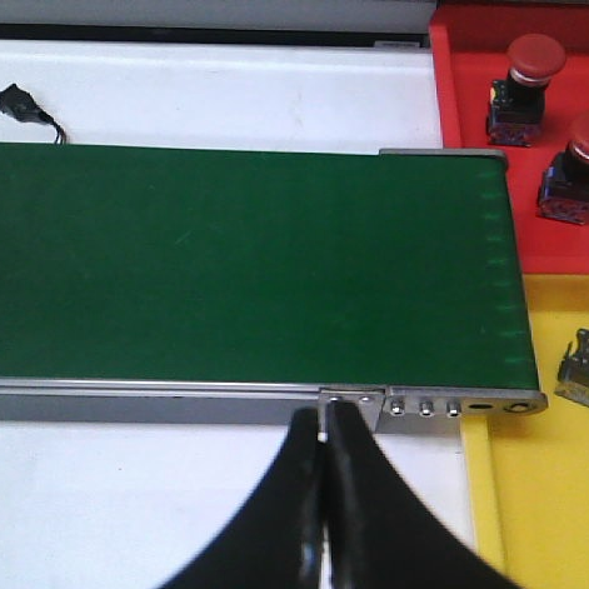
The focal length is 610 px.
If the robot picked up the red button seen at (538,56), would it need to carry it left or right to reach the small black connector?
left

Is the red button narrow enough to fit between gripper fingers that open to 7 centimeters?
yes

